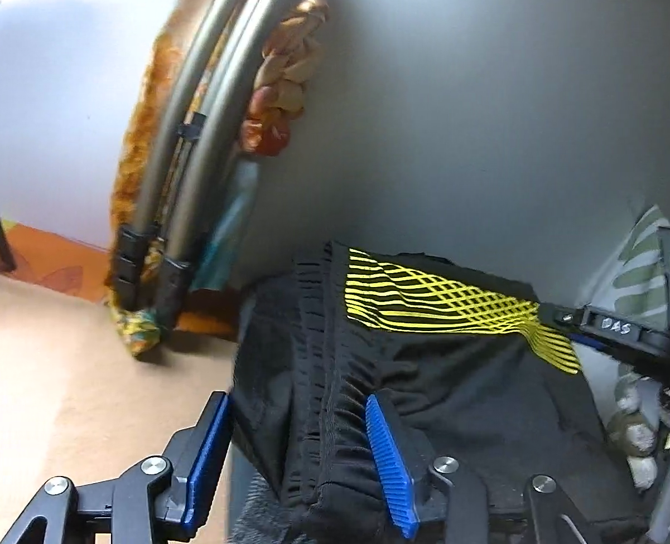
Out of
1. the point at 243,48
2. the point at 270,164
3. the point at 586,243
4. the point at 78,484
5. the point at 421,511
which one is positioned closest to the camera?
the point at 421,511

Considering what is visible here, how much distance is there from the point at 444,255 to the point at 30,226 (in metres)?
0.448

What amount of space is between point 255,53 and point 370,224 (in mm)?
208

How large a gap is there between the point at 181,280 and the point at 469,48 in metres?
0.317

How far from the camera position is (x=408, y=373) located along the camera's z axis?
0.165m

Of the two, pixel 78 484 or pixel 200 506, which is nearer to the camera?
pixel 200 506

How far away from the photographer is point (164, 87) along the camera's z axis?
0.196m

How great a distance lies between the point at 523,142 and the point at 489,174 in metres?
0.057

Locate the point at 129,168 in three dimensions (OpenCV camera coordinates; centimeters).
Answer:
(-15.5, -8.4, 22.2)

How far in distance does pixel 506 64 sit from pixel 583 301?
38.7cm

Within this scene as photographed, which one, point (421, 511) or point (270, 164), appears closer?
point (421, 511)

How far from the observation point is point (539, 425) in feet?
0.497

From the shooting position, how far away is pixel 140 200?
0.721 feet

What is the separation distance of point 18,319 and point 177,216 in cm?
15.4

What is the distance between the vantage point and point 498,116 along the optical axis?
0.966 ft

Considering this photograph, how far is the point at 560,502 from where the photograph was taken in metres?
0.053

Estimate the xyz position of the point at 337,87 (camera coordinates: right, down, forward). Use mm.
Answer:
(5, -155, 258)

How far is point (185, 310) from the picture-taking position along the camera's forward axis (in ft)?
0.906

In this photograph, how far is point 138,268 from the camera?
9.28 inches

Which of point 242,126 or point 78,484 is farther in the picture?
point 242,126

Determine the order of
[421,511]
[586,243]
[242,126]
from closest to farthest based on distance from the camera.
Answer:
[421,511] → [242,126] → [586,243]

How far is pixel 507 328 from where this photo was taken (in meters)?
0.230

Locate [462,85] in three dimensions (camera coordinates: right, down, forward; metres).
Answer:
(0.121, -0.176, 0.271)
